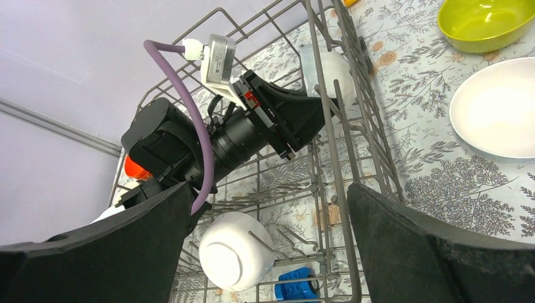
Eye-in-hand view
fingertips to the yellow-green bowl at (482, 24) under 10 inches?
1. No 2. Yes
1. No
After a 2 inches push forward along its pointing axis, is the end effector still shy of the white bowl at (236, 260)?
1. No 2. Yes
1. No
Is the white bowl at (236, 260) sitting left or right of the fingertips?
1. left 2. right
1. left
